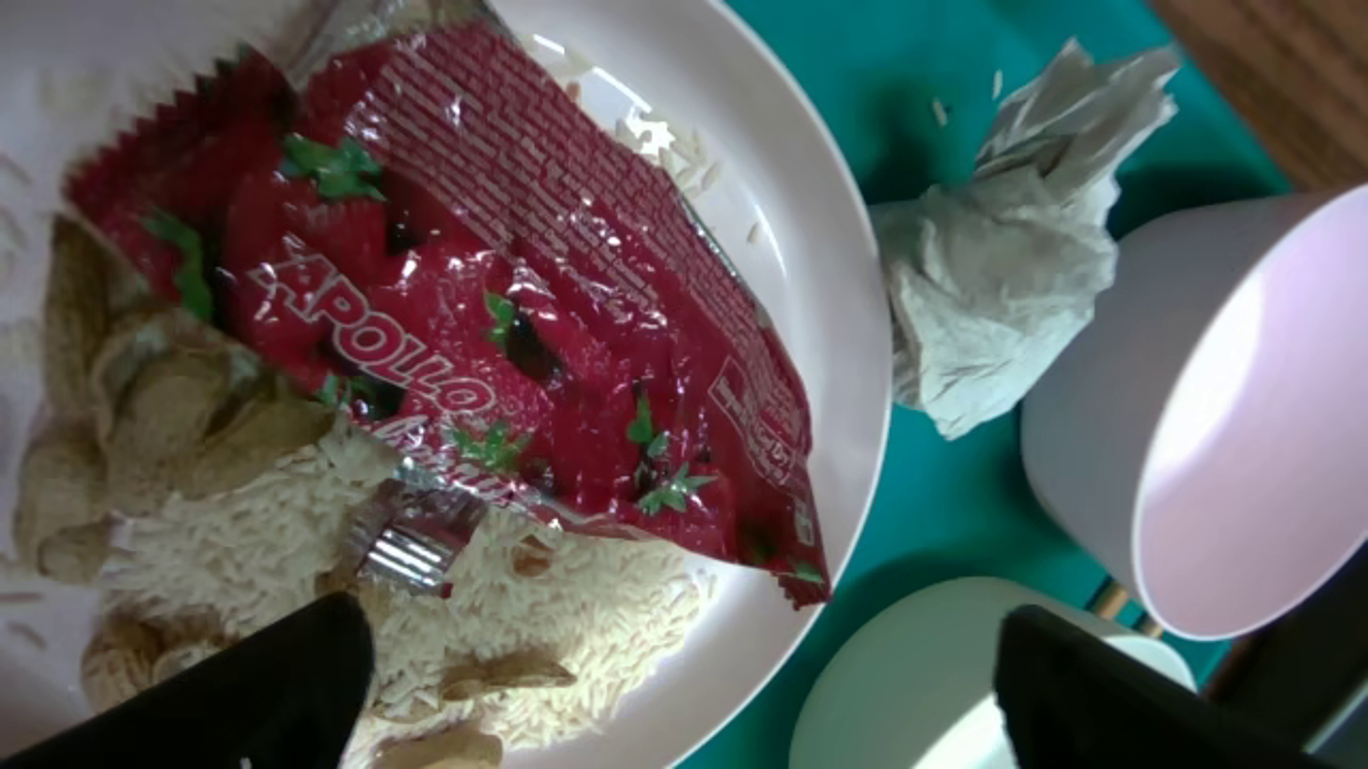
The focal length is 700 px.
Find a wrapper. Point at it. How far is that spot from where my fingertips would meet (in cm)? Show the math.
Where the fingertips would meet: at (678, 632), depth ≈ 9.5 cm
Wrapper: at (392, 214), depth ≈ 8.8 cm
Forward = object depth - fingertip depth = 8.8 - 9.5 = -0.7 cm
Right of the fingertips ≈ -3.6 cm
Down from the fingertips ≈ -5.6 cm
Straight-line distance = √(forward² + right² + down²) = √((-0.7)² + (-3.6)² + (-5.6)²) = 6.7 cm
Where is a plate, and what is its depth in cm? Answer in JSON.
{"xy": [687, 67], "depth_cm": 12.2}
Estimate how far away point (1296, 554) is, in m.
0.20
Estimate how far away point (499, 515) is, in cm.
13.4
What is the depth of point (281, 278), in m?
0.09
